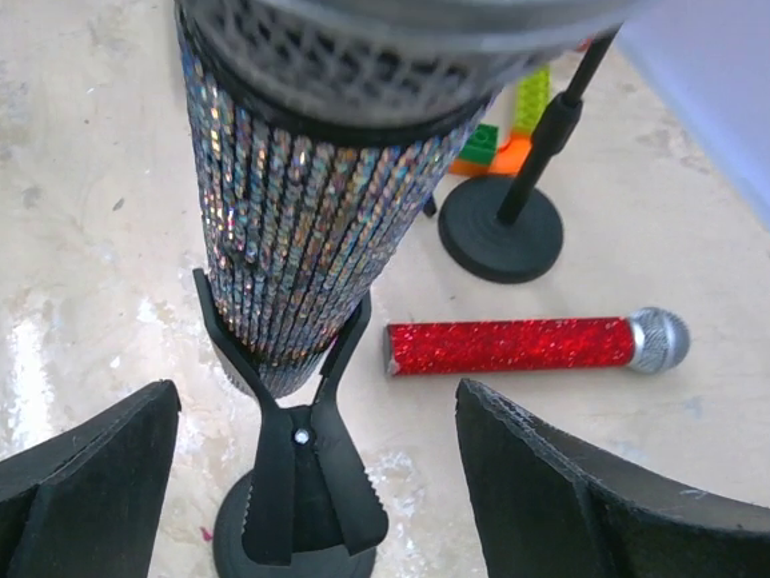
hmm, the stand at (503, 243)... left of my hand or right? right
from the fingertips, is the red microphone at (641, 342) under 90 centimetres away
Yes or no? yes
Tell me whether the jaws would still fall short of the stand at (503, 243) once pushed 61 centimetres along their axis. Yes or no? no
